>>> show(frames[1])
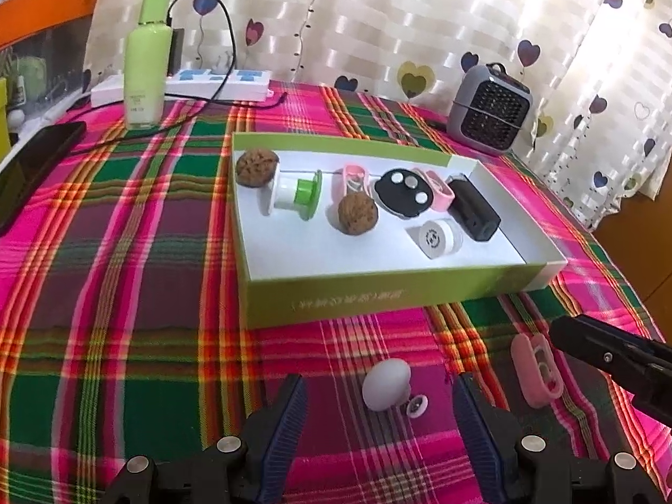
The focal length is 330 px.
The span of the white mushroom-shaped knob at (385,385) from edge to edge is 2.1cm.
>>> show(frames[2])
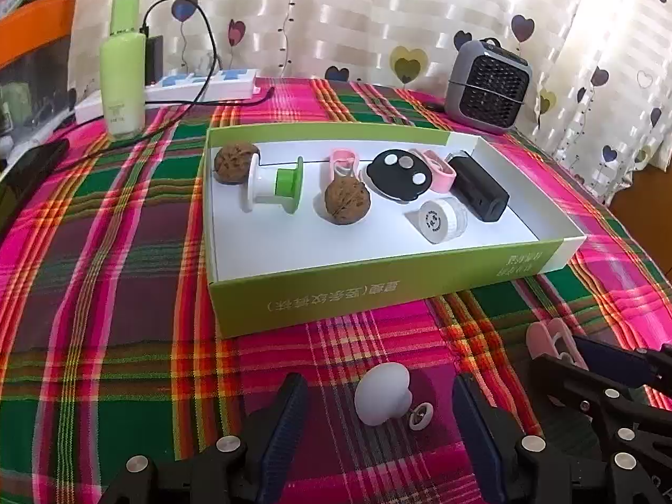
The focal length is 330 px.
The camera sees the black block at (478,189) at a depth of 23.1cm.
